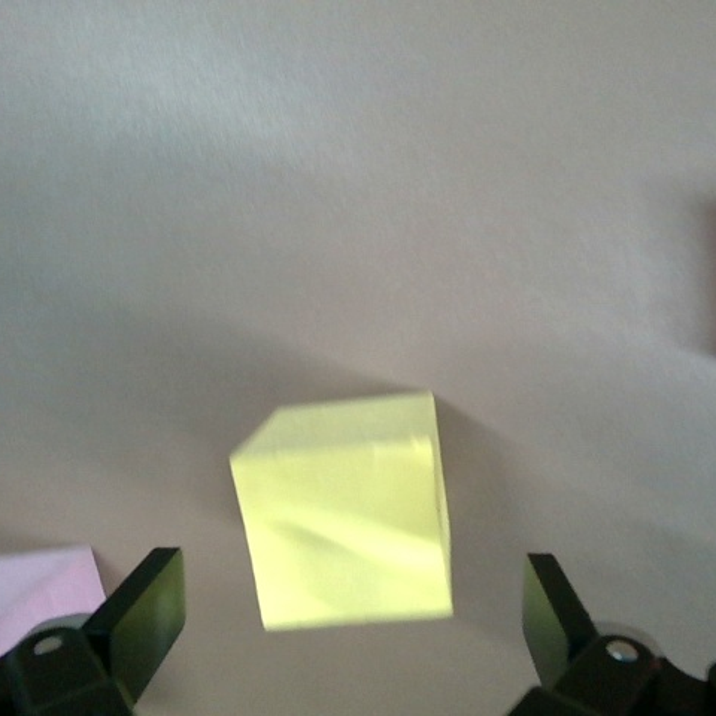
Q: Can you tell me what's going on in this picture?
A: A yellow block sits on a plain, pale surface between two black gripper fingers, with part of a pink object showing at the left edge.
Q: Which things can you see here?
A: I can see a yellow block, part of a pale pink object, two black gripper fingers and a plain greyish surface.
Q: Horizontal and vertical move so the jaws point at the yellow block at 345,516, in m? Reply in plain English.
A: About 0.004 metres to the left and 0.013 metres up.
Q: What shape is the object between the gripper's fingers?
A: Roughly a cube.
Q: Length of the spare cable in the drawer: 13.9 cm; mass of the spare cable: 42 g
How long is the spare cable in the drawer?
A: 13.9 cm
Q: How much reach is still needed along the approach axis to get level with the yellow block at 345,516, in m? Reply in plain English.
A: 0.017 metres or so.
